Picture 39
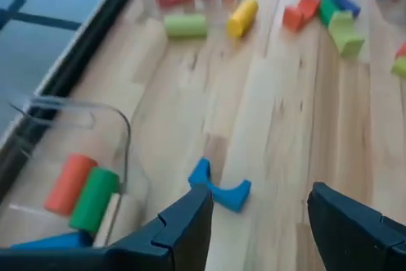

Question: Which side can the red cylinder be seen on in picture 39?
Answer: left

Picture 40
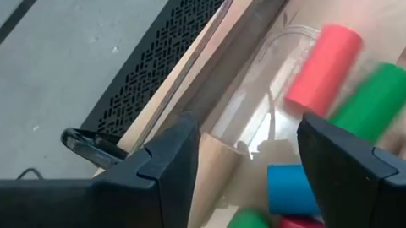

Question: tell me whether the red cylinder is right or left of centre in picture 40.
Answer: right

